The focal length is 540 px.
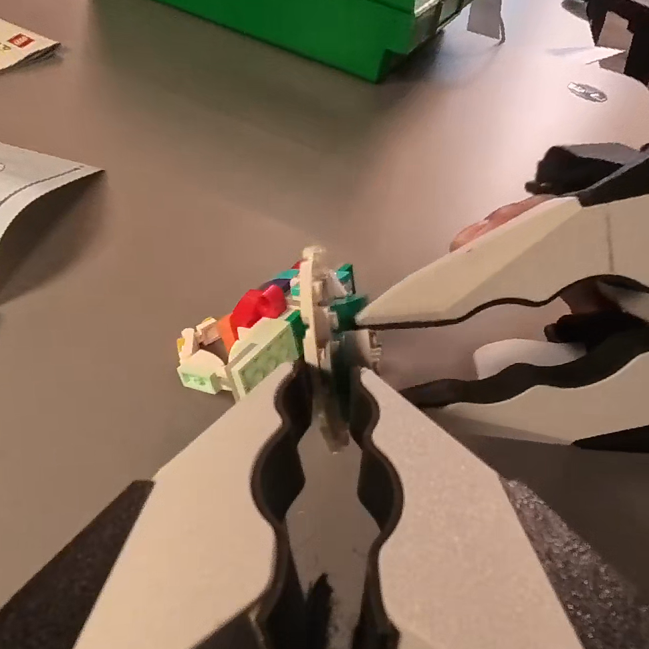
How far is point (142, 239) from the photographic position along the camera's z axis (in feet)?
0.883

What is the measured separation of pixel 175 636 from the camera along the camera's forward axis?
0.203 feet

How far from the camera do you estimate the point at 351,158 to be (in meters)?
0.367

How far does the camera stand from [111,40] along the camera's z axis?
1.412ft

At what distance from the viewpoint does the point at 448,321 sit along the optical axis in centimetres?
14.8

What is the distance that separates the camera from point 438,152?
0.395 m

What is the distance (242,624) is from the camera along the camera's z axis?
63 mm

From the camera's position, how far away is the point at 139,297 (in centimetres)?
23.9

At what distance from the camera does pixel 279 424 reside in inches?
4.23
